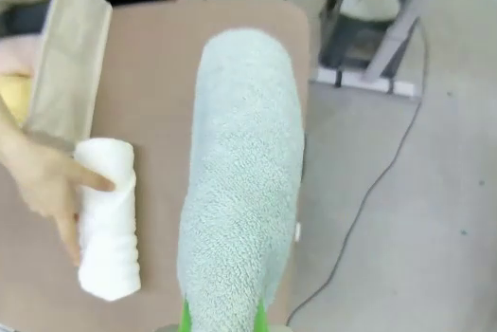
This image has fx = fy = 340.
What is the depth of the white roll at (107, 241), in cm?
45.1
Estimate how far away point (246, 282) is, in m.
0.12
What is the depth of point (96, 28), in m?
0.48
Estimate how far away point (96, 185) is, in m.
0.40
